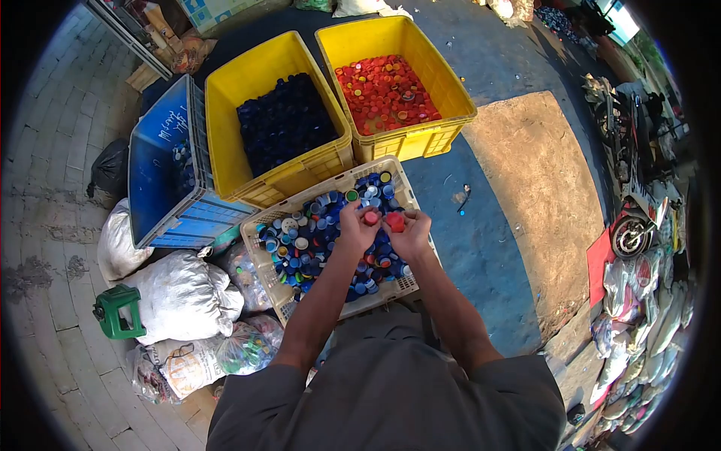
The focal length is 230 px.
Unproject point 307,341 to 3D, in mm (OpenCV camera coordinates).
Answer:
(-76, 195, 352)

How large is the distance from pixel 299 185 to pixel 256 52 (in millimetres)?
590

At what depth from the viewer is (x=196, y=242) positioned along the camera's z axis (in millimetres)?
816

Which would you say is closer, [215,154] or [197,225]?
[215,154]

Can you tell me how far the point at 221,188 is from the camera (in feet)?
1.945

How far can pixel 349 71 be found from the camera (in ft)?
3.100

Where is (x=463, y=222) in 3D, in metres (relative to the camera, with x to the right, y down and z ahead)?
(0.713, -0.031, 1.365)

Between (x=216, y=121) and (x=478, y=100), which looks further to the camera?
(x=478, y=100)

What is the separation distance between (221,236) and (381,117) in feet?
3.660

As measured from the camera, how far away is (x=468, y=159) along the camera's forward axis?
1383mm

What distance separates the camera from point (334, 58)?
35.20 inches

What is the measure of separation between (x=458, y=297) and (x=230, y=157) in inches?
31.35

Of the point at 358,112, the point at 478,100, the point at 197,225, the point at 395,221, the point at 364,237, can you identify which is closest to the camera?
the point at 364,237

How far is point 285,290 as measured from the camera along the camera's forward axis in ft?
2.225

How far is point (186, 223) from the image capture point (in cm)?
64.4

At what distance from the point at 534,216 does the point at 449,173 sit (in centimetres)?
75.2

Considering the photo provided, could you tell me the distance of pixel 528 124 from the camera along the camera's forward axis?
138.2cm

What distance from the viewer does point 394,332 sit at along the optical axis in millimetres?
455

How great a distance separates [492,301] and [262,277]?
138.1 centimetres

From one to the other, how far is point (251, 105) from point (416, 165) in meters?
1.012

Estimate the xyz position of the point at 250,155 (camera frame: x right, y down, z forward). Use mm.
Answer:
(-417, -291, 844)

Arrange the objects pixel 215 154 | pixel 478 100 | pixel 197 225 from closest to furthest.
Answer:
pixel 215 154 → pixel 197 225 → pixel 478 100

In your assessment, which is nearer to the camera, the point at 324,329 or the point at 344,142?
the point at 324,329
